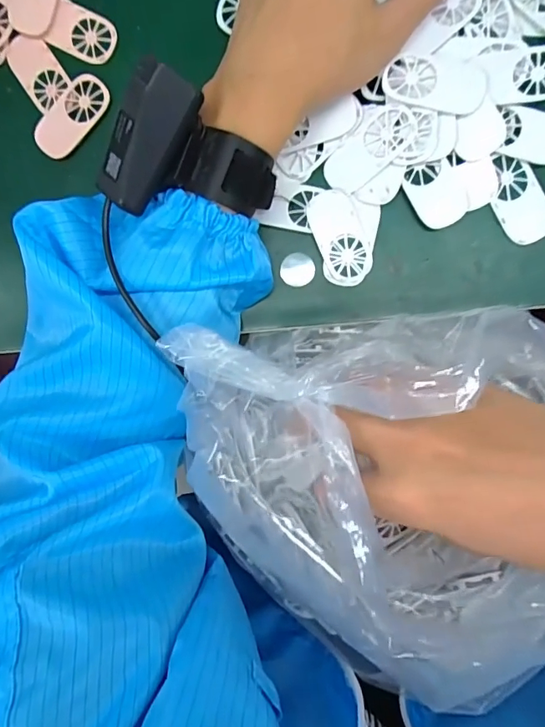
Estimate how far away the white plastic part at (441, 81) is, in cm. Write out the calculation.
Edge pixels: (383, 73), (486, 94)
Physical size: about 6.1 cm
Apparent size = sqrt((486 - 383)^2 + (94 - 73)^2) = 105 px
Focal length: about 470 px
Distance = focal length * physical size / apparent size = 470 * 6.1 / 105 = 27.3 cm
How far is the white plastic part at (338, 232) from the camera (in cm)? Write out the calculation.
Edge pixels: (339, 190), (339, 286)
Physical size: about 6.1 cm
Apparent size = 286 - 190 = 96 px
Distance = focal length * physical size / apparent size = 470 * 6.1 / 96 = 29.9 cm
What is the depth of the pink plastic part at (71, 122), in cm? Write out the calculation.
Edge pixels: (102, 82), (42, 152)
Physical size: about 6.1 cm
Apparent size = sqrt((102 - 42)^2 + (152 - 82)^2) = 92 px
Distance = focal length * physical size / apparent size = 470 * 6.1 / 92 = 31.2 cm
